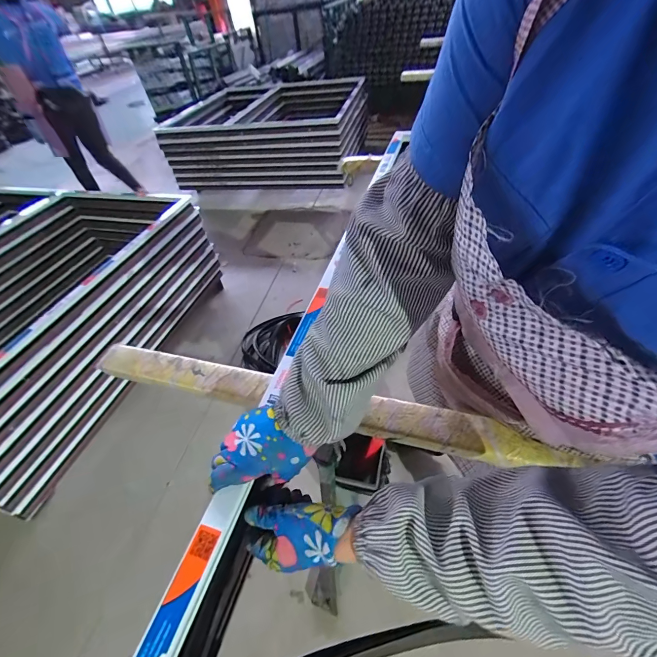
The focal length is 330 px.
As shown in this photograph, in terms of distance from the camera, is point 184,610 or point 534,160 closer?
point 534,160

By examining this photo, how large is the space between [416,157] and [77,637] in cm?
170.9

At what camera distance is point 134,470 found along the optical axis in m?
1.463

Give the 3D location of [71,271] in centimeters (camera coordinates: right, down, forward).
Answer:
(-134.4, -29.8, 173.9)

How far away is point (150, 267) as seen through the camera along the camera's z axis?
4.827ft

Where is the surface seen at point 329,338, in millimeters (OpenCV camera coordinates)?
(1, 11, 373)

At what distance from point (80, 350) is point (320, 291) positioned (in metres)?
1.092

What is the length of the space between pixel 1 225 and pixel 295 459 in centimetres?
182.1

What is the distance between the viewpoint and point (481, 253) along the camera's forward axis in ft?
0.718

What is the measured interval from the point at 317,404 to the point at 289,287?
5.908 feet

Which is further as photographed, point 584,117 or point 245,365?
point 245,365

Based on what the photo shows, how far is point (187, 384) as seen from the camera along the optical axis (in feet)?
1.870

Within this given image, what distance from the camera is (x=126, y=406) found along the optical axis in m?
1.415

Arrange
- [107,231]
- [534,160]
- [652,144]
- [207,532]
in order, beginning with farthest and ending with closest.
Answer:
[107,231] → [207,532] → [534,160] → [652,144]

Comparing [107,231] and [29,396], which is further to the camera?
[107,231]

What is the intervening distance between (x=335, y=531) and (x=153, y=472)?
4.992 ft

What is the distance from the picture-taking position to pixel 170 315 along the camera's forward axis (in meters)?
1.679

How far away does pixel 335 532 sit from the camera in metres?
0.315

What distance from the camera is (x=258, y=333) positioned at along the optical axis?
6.083 feet

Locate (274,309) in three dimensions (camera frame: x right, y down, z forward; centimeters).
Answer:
(-33.0, -11.9, 202.8)

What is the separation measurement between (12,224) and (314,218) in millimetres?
1942

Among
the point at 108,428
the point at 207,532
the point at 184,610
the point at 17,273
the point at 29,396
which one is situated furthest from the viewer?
the point at 17,273

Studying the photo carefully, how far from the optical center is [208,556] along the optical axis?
329 mm
